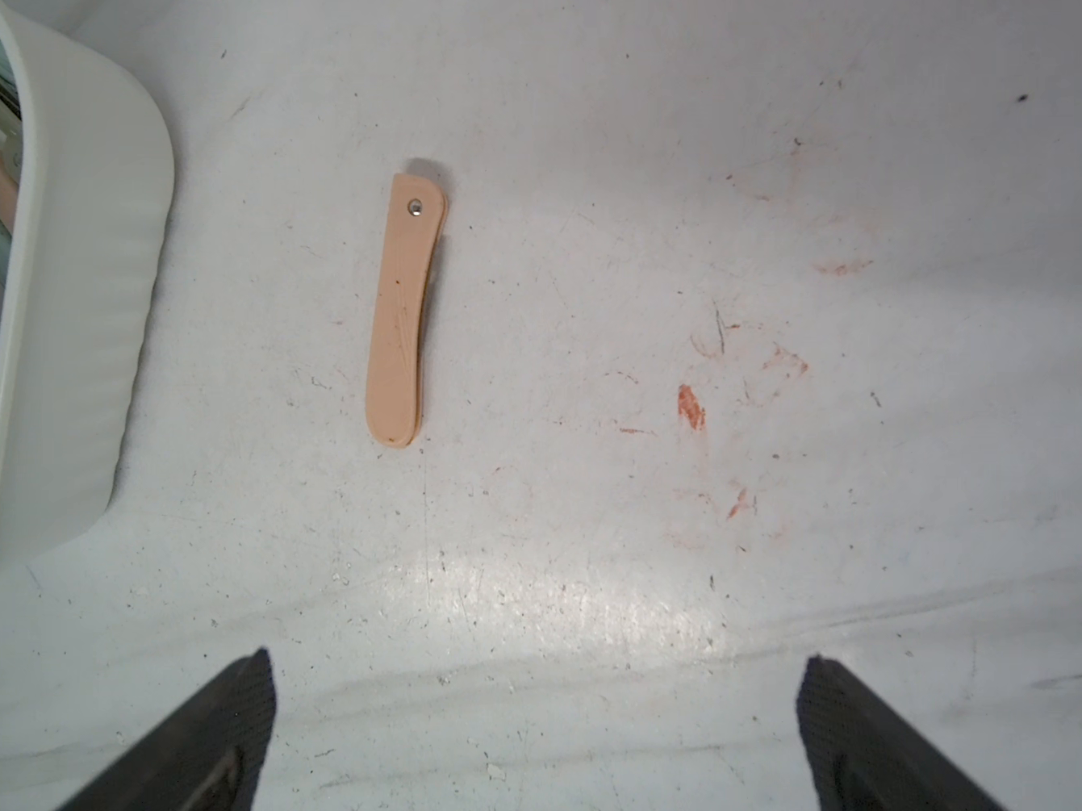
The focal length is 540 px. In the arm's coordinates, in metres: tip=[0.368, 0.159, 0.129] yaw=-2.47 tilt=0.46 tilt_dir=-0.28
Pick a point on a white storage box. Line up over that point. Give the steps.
White storage box: at (70, 264)
Spot straight below the gripper: (622, 496)
Offset right in the picture ≈ -0.202 m
Offset up in the picture ≈ 0.079 m
Picture right, in the arm's axes = (cos(yaw), sin(yaw)) = (cos(-2.47), sin(-2.47)) = (-0.783, -0.622)
Picture up, in the arm's axes = (-sin(yaw), cos(yaw)) = (0.622, -0.783)
Move = offset right × picture right + offset up × picture up = -0.202 × (-0.783, -0.622) + 0.079 × (0.622, -0.783) = (0.207, 0.064) m
Goal = tip + move = (0.368, 0.159) + (0.207, 0.064) = (0.575, 0.223) m
Distance to move = √(0.207² + 0.064²) = 0.217 m
Lined up already (within 0.02 m)? 0.217 ≥ 0.02, so no
